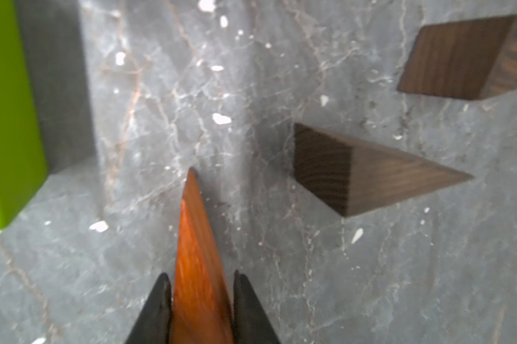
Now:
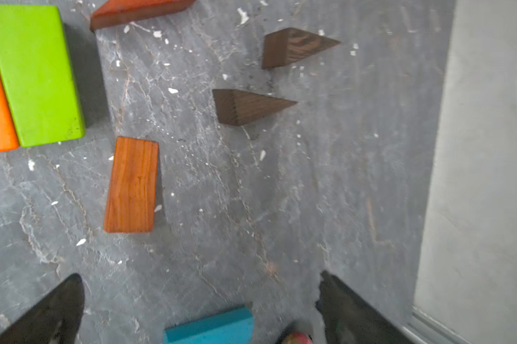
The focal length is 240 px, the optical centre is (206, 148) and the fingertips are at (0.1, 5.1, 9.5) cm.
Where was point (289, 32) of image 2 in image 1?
[512, 28]
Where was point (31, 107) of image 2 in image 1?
out of view
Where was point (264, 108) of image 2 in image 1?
[406, 187]
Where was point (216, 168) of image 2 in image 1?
[274, 251]
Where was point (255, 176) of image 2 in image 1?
[336, 266]
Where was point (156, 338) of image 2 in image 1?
out of view
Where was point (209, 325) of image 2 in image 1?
out of view
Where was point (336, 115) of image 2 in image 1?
[501, 181]
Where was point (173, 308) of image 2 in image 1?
out of view
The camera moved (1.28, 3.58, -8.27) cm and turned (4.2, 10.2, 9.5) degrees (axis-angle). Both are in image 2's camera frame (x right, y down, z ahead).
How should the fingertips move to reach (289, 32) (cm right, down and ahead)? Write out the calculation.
In image 1: (512, 28)
Lens distortion: small
Corrected for the turn = (512, 28) rotated by (-4.2, -10.2, -9.5) degrees = (396, 31)
Disparity in x = 396 − 289 = 107 px
Pixels from centre = 396 − 206 = 190 px
Depth = (focal length × move right − pixels from centre × move ahead) ÷ disparity = (240 × 1.28 − 190 × (-8.27)) ÷ 107 = (307.2 − (-1571.3)) ÷ 107 = 1878.5 ÷ 107 = 17.6 cm
Right of the camera ≈ 6.1 cm
Down from the camera ≈ -8.0 cm
From the fingertips = (right, down, depth) − fingertips = (6.1, -8.0, 17.6) − (0.1, 5.1, 9.5) = (6.0, -13.1, 8.1) cm
Would the fingertips close on that exact spot? no
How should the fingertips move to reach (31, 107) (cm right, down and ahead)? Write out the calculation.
In image 1: out of view, so can't triangulate
Depth by eye ≈ 11.4 cm
Right of the camera = (x − centre x) × depth ÷ focal length = (31 − 206) × 11.4 ÷ 240 = -8.3 cm
Down from the camera = (y − centre y) × depth ÷ focal length = (107 − 148) × 11.4 ÷ 240 = -1.9 cm
From the fingertips = (right, down, depth) − fingertips = (-8.3, -1.9, 11.4) − (0.1, 5.1, 9.5) = (-8.4, -7.0, 1.9) cm
Would the fingertips close on that exact spot? no
